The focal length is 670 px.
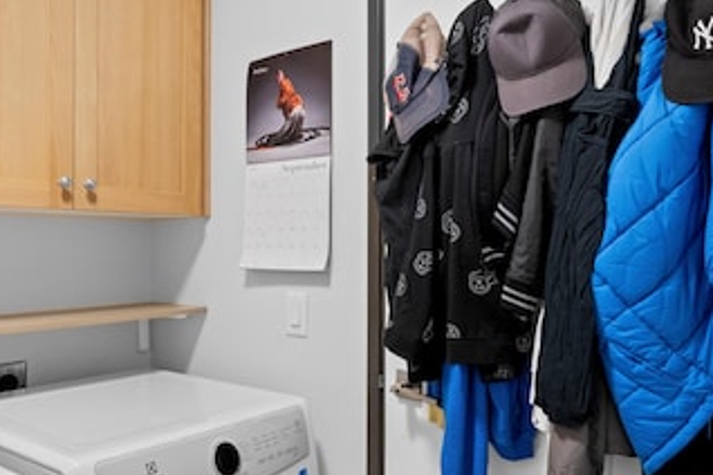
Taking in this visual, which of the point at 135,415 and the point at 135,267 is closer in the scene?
the point at 135,415

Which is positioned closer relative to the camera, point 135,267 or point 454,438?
point 454,438

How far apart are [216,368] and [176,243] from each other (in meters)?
0.44

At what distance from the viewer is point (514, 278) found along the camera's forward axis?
50.3 inches

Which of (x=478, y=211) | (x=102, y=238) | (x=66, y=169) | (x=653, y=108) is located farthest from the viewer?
(x=102, y=238)

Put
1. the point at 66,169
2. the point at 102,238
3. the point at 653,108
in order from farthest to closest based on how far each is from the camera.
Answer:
the point at 102,238
the point at 66,169
the point at 653,108

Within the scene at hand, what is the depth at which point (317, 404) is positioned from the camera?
1.78 meters

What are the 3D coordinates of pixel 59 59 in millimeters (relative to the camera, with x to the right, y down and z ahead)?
(-752, -449, 1615)

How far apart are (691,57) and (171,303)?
1609mm

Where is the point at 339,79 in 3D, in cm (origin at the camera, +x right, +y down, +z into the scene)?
(-5, -41, 173)

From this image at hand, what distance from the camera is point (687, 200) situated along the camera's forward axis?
1.10 metres

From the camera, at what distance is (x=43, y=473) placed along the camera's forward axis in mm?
1152

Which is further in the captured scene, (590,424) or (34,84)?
(34,84)

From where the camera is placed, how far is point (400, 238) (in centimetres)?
150

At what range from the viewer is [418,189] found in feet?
4.84

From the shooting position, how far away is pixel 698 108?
3.62 ft

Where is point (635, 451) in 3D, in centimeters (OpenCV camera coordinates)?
(46, 36, 116)

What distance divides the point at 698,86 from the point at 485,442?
2.56ft

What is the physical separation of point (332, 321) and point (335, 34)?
751 mm

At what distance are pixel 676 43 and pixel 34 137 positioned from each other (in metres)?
1.37

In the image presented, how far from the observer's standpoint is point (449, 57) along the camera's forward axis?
1.46 metres

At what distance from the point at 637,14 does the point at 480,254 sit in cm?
52

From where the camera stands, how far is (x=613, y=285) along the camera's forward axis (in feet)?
3.74
